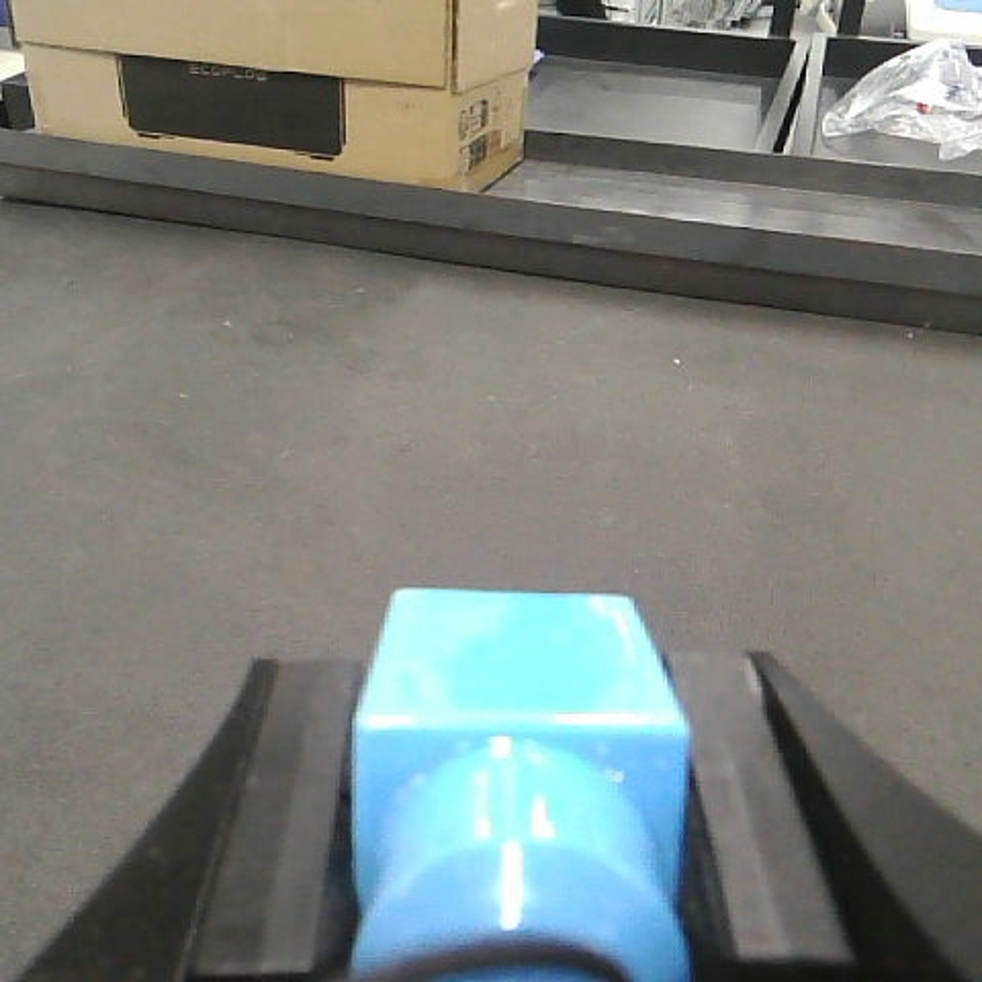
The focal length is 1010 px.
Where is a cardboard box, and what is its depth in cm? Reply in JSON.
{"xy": [387, 91], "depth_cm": 94.0}
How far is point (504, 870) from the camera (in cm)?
7.8
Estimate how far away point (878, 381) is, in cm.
85.3
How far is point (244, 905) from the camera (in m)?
0.078
